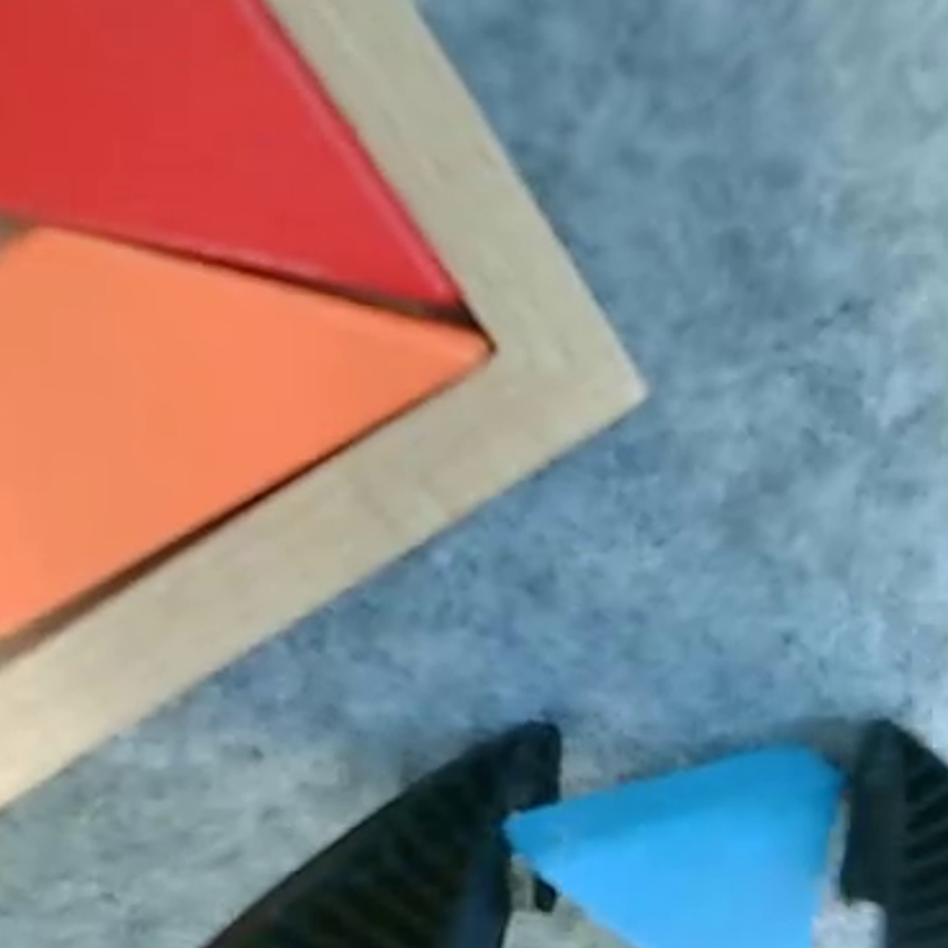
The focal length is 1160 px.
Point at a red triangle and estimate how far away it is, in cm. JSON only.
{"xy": [93, 80], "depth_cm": 8.3}
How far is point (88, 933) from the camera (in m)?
0.118
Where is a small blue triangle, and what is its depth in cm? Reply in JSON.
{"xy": [705, 874], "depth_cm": 10.7}
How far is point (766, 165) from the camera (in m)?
0.103
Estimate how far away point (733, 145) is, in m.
0.102
